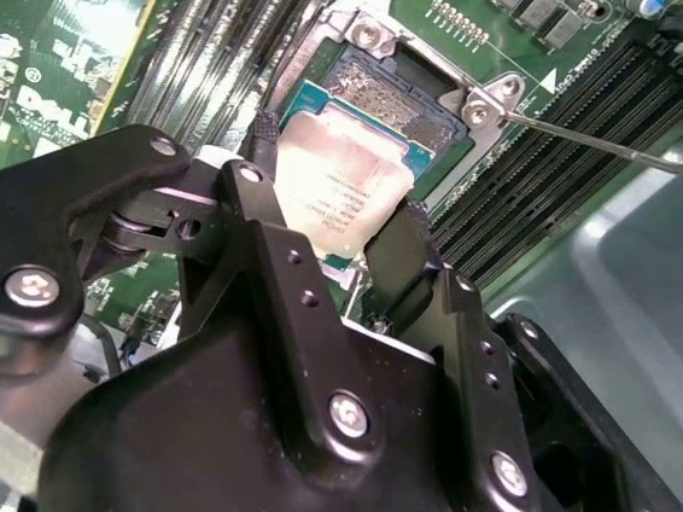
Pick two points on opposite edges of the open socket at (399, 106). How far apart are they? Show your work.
Physical size: about 5.1 cm
Edges: (333, 63), (454, 142)
Size in pixels = sqrt((454 - 333)^2 + (142 - 63)^2) = 145 px
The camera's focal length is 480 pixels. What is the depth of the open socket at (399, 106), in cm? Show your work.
Distance from the camera = focal length * physical size / size in pixels = 480 * 5.1 / 145 = 16.9 cm
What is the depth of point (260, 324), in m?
0.07
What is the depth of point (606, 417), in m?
0.09
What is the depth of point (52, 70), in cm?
16.4
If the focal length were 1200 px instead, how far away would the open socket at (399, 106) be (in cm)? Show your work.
Distance from the camera = focal length * physical size / size in pixels = 1200 * 5.1 / 145 = 42.2 cm
